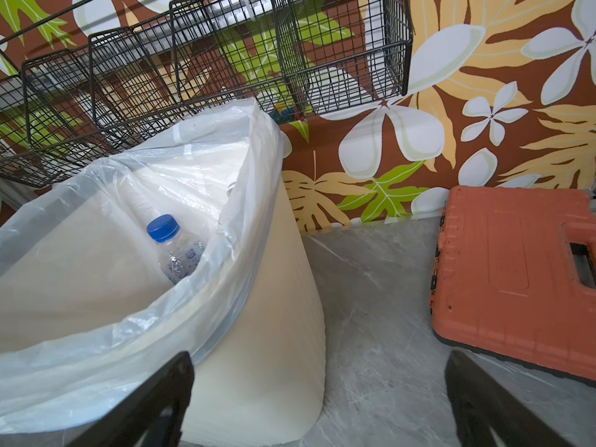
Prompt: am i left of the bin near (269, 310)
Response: No.

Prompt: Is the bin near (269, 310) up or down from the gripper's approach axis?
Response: Down.

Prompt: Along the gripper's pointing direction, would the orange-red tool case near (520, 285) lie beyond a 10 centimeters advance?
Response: Yes.

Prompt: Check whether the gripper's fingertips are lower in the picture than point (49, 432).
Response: No.

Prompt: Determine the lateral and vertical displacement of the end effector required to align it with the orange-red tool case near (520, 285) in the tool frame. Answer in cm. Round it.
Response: 25 centimeters right, then 12 centimeters down.

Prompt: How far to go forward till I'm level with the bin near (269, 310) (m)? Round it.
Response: 0.08 meters.

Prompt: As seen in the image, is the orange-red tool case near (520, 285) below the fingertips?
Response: No.

